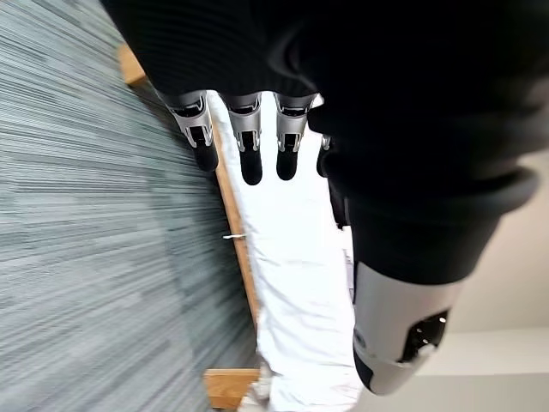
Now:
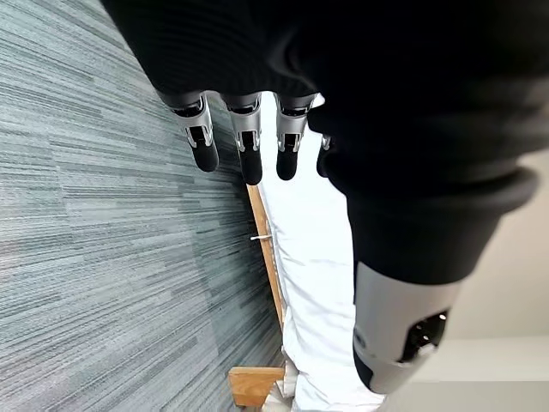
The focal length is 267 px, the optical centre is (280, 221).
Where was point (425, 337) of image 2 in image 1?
on the gripper
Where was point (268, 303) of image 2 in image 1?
[244, 302]
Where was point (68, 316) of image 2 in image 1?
[23, 322]
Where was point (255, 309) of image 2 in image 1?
[231, 308]
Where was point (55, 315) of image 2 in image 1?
[8, 321]
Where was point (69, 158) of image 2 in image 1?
[21, 148]
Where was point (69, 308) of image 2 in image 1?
[24, 313]
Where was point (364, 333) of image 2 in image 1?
on the gripper
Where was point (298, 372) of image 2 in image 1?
[273, 374]
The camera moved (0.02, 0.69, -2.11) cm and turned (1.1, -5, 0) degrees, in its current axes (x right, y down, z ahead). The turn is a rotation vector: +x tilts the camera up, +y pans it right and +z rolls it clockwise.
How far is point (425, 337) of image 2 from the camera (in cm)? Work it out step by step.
Same point in image 1: it moves with the camera, so can't triangulate
Depth by eye ≈ 7.8 cm
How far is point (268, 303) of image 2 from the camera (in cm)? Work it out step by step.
Same point in image 1: (244, 302)
Lens distortion: small
Corrected for the turn = (244, 302) rotated by (-1.1, 5, 0) degrees = (267, 307)
Shift in y = 307 - 303 = 4 px, too small to triangulate
Depth by eye ≈ 135.0 cm
